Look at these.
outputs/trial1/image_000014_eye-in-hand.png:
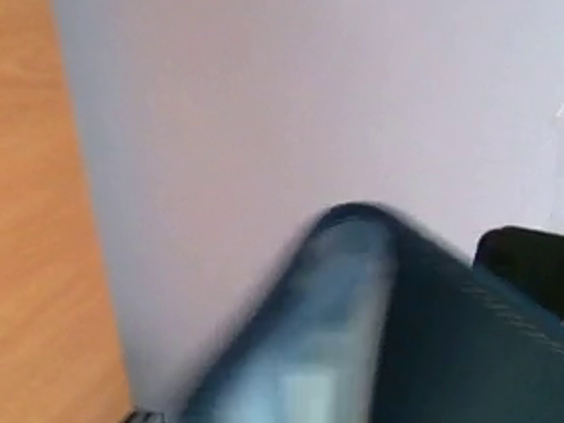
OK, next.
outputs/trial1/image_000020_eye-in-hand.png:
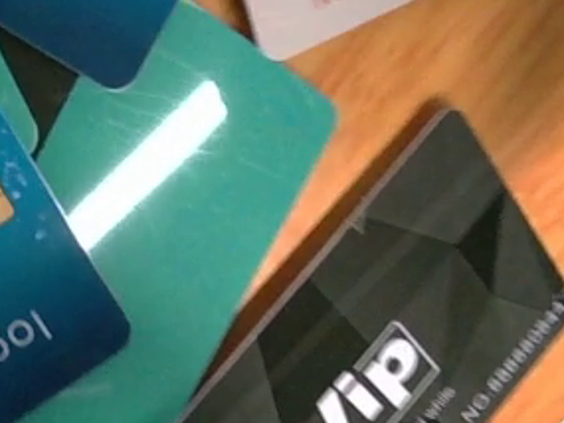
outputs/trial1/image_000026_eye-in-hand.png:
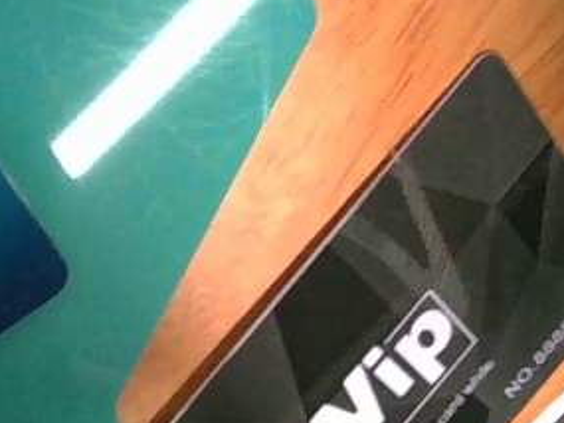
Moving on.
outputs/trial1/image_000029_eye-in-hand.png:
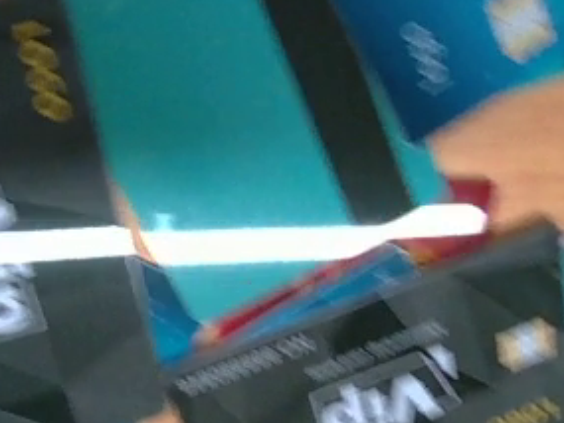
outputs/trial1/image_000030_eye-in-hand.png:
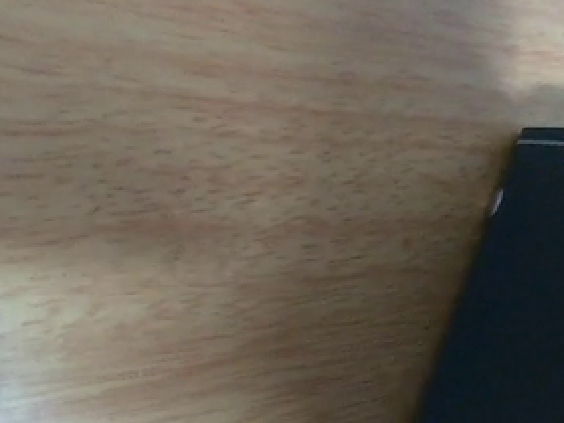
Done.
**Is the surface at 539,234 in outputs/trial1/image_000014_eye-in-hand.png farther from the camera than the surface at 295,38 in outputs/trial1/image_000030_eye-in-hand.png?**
yep

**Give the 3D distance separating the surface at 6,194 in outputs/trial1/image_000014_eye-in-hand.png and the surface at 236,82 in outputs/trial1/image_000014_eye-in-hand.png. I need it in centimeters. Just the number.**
21.5

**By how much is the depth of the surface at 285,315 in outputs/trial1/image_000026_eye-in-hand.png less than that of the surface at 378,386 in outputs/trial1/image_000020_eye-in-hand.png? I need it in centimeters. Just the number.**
2.2

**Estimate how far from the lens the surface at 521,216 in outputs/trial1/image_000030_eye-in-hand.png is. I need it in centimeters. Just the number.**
15.5

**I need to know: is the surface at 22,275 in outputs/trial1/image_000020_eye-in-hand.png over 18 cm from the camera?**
nope

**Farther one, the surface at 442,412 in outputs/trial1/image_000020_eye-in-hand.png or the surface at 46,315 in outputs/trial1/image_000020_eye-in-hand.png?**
surface at 442,412 in outputs/trial1/image_000020_eye-in-hand.png

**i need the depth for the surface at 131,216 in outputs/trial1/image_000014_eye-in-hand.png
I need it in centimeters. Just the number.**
71.6

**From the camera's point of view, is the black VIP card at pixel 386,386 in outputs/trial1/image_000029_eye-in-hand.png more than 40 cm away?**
nope

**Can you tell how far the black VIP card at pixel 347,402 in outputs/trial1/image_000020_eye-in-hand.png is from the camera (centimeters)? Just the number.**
12.2

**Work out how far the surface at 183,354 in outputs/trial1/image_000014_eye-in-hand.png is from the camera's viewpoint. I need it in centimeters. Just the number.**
75.2

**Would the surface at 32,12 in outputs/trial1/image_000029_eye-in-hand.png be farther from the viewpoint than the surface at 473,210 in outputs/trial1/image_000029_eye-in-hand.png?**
nope

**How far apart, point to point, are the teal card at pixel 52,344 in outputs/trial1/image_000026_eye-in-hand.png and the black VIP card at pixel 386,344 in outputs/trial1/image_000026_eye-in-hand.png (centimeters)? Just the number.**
5.0

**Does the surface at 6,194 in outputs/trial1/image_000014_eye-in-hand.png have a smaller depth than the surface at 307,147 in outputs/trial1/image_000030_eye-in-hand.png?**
nope

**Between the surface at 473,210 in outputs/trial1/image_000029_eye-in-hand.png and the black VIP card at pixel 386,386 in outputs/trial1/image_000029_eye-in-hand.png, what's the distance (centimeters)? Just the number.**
4.1

